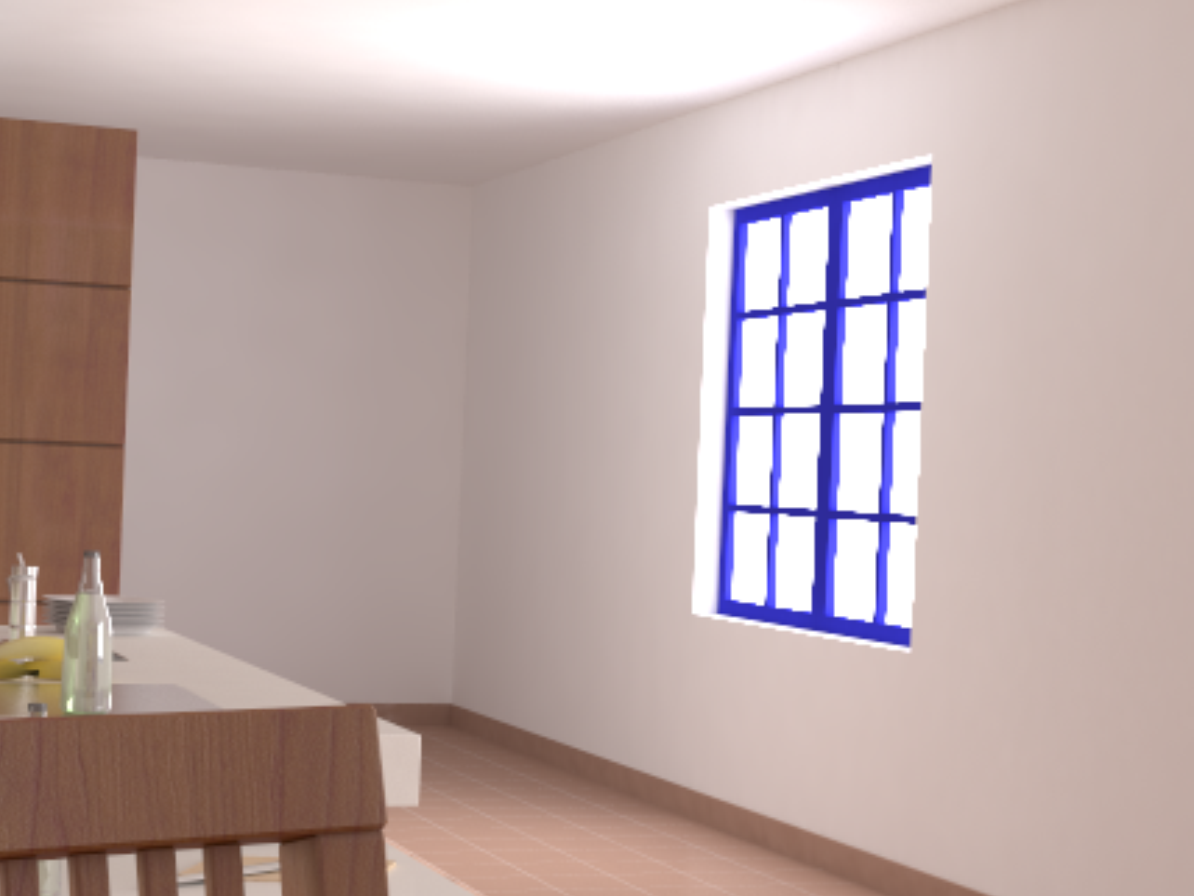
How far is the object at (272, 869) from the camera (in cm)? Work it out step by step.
Edge pixels: (175, 879), (397, 859)
Actual size: about 28.7 cm
Apparent size = sqrt((397 - 175)^2 + (879 - 859)^2) = 223 px
Focal length: about 2470 px
Depth = focal length * actual size / apparent size = 2470 * 28.7 / 223 = 317.9 cm
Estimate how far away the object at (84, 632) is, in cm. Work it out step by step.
Edge pixels: (87, 552), (86, 713)
Actual size: about 22.9 cm
Apparent size = sqrt((87 - 86)^2 + (713 - 552)^2) = 161 px
Depth = focal length * actual size / apparent size = 2470 * 22.9 / 161 = 351.3 cm
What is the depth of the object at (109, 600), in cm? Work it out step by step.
Edge pixels: (42, 603), (162, 602)
Actual size: about 25.4 cm
Apparent size = sqrt((162 - 42)^2 + (603 - 602)^2) = 120 px
Depth = focal length * actual size / apparent size = 2470 * 25.4 / 120 = 522.8 cm
